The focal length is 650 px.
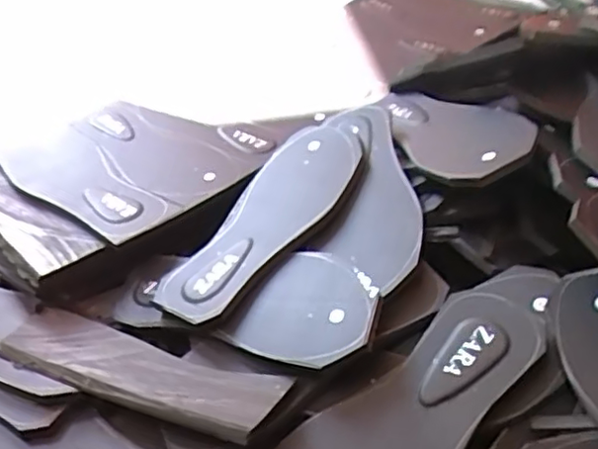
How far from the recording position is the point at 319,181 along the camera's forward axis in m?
0.597

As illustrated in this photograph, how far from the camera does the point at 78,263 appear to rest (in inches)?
23.04

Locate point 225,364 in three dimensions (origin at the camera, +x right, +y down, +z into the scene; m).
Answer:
(-0.059, 0.112, 0.520)

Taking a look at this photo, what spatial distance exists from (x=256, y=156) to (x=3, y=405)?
34.4 cm

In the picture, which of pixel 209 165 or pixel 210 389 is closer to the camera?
pixel 210 389

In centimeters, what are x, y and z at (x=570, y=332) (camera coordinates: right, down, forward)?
(19.2, 7.7, 47.2)

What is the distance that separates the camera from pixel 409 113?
666 millimetres

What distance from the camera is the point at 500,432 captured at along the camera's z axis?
466mm

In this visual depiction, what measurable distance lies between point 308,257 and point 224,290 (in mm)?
77

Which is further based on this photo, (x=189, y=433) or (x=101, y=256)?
(x=101, y=256)

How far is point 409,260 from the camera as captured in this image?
20.20 inches

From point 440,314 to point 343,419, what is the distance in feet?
0.360

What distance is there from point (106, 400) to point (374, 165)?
31.0 cm

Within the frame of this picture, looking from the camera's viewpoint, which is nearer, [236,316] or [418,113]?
[236,316]

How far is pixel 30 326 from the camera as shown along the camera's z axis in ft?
1.861

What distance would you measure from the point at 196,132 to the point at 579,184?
1.360ft

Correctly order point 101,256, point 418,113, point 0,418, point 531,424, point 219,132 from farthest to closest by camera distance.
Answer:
point 219,132 → point 418,113 → point 101,256 → point 0,418 → point 531,424

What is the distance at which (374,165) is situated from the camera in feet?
1.983

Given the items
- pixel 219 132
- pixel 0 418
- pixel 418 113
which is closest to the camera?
pixel 0 418

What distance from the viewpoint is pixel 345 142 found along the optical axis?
2.074ft

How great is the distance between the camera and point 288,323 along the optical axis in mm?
519

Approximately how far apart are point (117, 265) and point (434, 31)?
0.536 meters

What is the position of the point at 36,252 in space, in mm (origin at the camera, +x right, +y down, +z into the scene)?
(-247, 26, 596)
